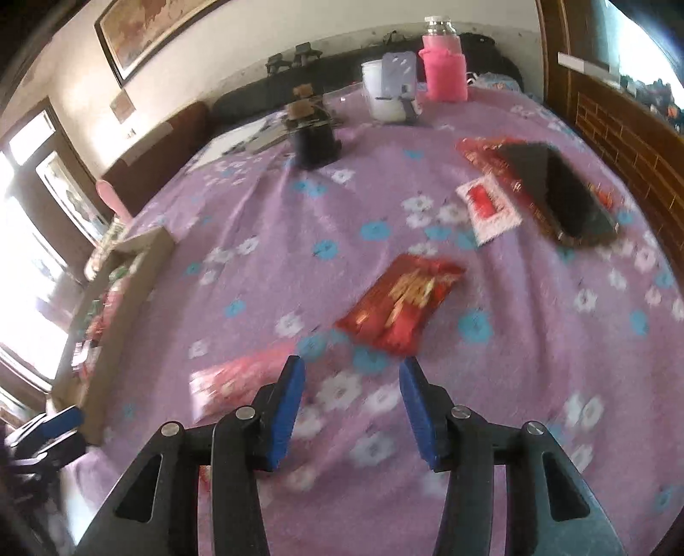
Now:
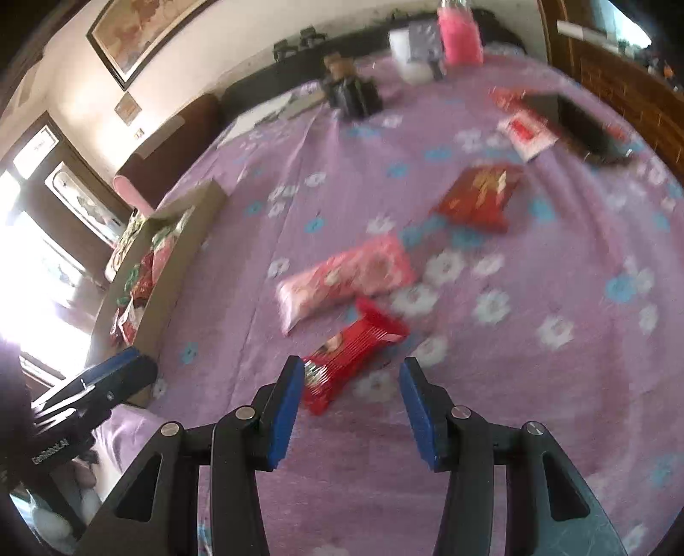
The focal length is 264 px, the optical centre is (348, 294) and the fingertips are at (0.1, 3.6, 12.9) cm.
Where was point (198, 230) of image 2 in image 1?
[147, 278]
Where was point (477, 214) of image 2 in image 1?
[385, 335]
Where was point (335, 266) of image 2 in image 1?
[232, 375]
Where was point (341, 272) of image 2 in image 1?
[235, 385]
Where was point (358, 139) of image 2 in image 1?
[301, 197]
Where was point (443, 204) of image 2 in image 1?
[349, 317]
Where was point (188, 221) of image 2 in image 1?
[139, 266]
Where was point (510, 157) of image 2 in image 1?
[460, 238]
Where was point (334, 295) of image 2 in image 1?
[229, 403]
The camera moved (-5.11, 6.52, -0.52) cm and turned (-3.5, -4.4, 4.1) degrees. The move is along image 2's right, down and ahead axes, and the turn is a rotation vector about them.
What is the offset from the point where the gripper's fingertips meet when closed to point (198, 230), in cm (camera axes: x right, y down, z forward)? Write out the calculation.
Match in image 1: (147, 278)
Lens distortion: too large to triangulate
Estimated depth ≈ 28.0 cm
Right of the camera ≈ -18.5 cm
Down from the camera ≈ -7.8 cm
Offset = (right, down, depth) - fingertips = (-18.5, -7.8, 28.0) - (0.1, 3.6, 12.9) = (-18.6, -11.4, 15.1) cm
Between the fingers? no
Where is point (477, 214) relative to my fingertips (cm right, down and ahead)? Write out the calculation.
Match in image 1: (385, 335)
Lens distortion: too large to triangulate
Estimated depth ≈ 15.3 cm
Right of the camera ≈ 8.4 cm
Down from the camera ≈ -5.2 cm
Offset = (right, down, depth) - fingertips = (8.4, -5.2, 15.3) - (0.1, 3.6, 12.9) = (8.3, -8.8, 2.4) cm
Between the fingers? no
